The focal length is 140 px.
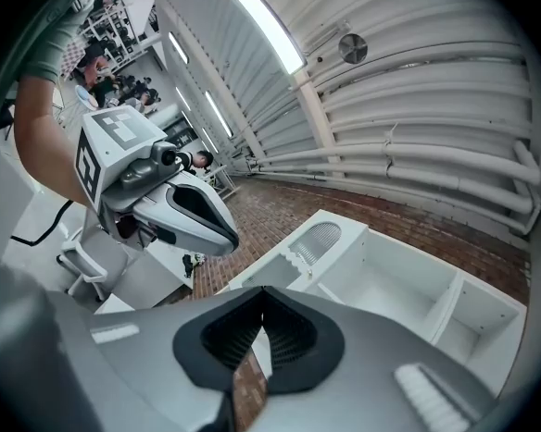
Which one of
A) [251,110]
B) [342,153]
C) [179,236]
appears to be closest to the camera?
[179,236]

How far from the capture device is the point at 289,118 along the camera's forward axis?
1779mm

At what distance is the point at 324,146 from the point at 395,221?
101.1 centimetres

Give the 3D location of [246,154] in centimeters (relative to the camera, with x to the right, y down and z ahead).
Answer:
(-60.8, -159.6, 346.7)

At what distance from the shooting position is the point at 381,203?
97.5 centimetres

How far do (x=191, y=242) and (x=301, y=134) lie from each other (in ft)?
7.008

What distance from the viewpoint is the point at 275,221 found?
59.15 inches

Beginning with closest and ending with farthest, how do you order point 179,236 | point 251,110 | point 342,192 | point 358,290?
1. point 179,236
2. point 358,290
3. point 342,192
4. point 251,110

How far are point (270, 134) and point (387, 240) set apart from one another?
2.576 m

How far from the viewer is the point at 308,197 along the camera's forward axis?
61.74 inches

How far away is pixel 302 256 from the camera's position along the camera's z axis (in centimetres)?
60.0

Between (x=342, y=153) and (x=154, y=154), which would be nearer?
(x=154, y=154)

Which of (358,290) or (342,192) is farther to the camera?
(342,192)

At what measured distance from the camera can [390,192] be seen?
941 mm

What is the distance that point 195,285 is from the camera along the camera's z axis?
1247mm

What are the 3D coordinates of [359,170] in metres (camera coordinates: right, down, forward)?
(0.724, -0.370, 1.007)

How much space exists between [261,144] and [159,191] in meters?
3.183

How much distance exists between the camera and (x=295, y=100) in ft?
4.843

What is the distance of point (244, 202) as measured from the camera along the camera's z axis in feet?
8.008

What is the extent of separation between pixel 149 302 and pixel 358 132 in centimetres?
274.8

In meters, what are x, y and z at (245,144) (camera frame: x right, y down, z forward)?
(-0.607, -1.794, 3.284)

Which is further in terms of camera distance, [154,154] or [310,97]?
[310,97]

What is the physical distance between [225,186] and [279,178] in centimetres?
163.7
